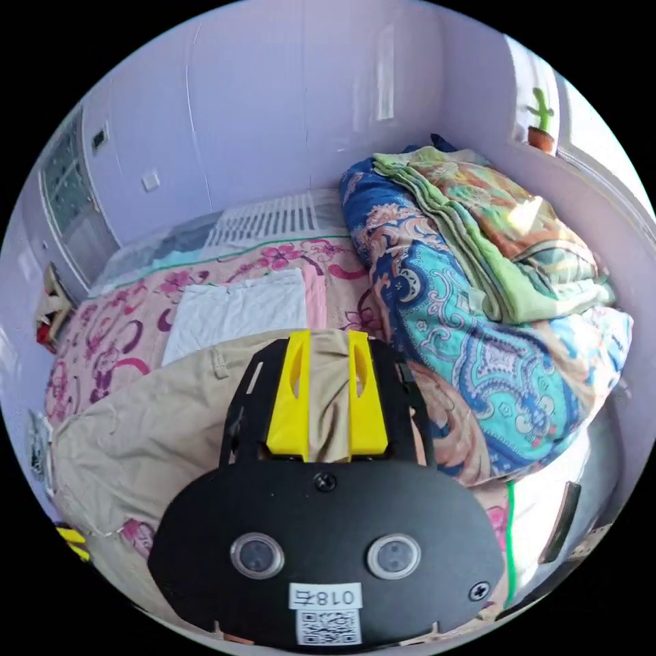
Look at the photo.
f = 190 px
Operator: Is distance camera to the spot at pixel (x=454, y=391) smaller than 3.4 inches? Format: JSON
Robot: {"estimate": false}
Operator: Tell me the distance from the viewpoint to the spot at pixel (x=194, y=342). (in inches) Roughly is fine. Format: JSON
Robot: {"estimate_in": 11}
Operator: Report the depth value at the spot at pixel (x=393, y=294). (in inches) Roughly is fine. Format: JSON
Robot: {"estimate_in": 10}
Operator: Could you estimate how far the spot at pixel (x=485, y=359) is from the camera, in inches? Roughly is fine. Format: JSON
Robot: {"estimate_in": 6}
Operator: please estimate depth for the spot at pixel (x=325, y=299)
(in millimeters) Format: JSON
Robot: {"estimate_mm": 338}
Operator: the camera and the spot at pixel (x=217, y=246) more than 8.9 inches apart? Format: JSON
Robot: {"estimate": true}
